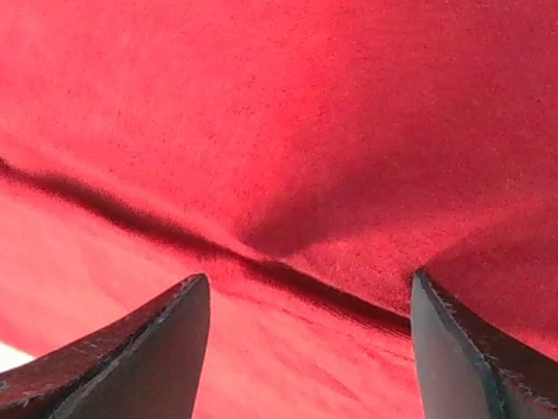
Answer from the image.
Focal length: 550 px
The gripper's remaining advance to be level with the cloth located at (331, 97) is 1.3cm.
